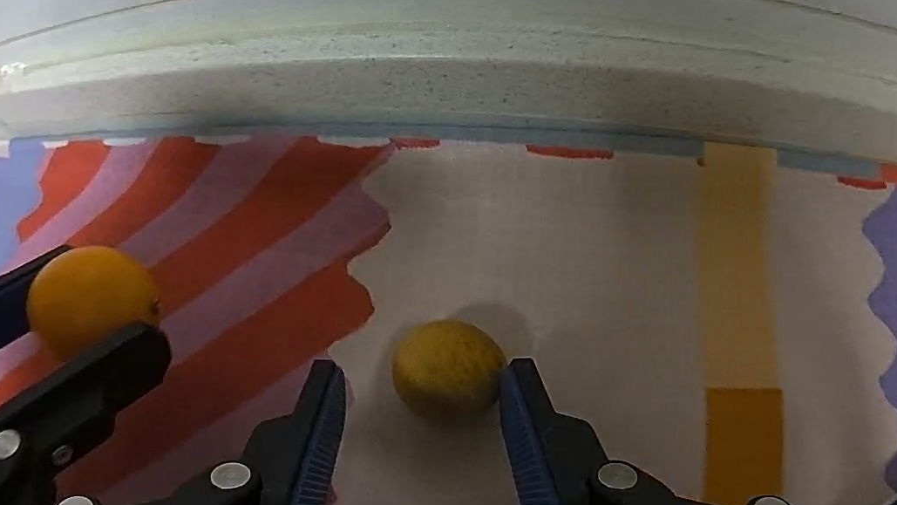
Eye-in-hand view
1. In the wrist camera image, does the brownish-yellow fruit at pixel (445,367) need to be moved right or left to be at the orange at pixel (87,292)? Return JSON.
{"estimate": "left"}
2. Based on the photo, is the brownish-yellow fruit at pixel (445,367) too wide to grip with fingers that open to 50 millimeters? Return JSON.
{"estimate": false}
